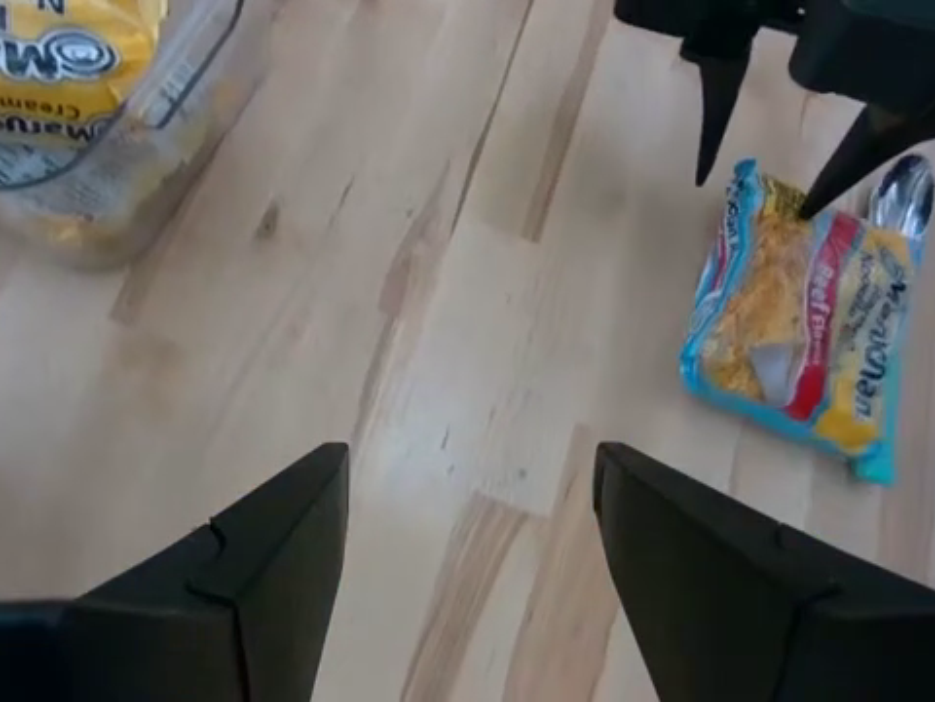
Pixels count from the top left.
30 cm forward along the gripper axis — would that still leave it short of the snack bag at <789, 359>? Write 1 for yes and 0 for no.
0
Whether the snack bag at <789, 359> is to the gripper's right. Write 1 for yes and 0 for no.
1
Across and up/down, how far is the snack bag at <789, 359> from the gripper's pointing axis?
right: 16.2 cm / down: 4.6 cm
